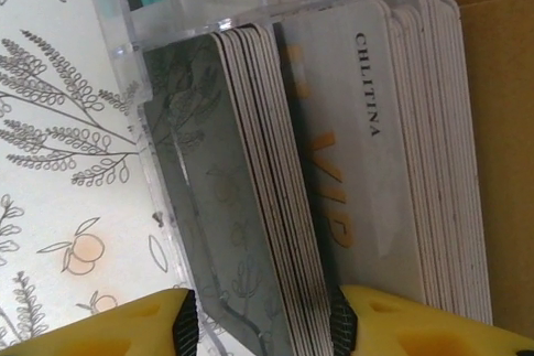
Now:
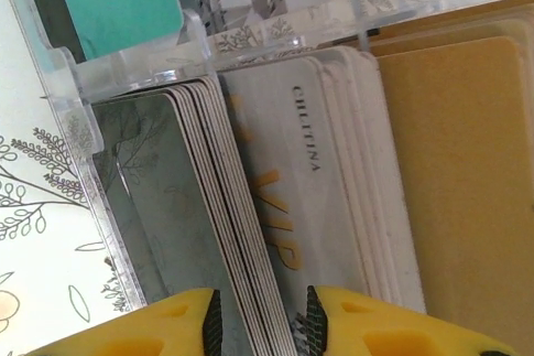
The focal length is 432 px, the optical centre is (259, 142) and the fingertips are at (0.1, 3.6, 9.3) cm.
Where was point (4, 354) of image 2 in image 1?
[91, 293]
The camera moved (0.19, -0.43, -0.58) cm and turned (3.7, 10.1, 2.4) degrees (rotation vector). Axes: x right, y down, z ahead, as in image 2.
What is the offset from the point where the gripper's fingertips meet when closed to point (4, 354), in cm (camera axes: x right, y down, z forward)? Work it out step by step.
Match in image 1: (91, 293)
Lens distortion: small
Corrected for the turn = (91, 293) rotated by (-3.7, -10.1, -2.4) degrees = (-2, 350)
Disparity in x = -2 - 4 = -6 px, too small to triangulate
Depth by eye ≈ 12.7 cm
Right of the camera = (x - centre x) * depth / focal length = (4 - 259) * 12.7 / 432 = -7.5 cm
Down from the camera = (y - centre y) * depth / focal length = (354 - 142) * 12.7 / 432 = 6.2 cm
From the fingertips = (right, down, depth) - fingertips = (-7.5, 6.2, 12.7) - (0.1, 3.6, 9.3) = (-7.6, 2.6, 3.4) cm
Between the fingers? no
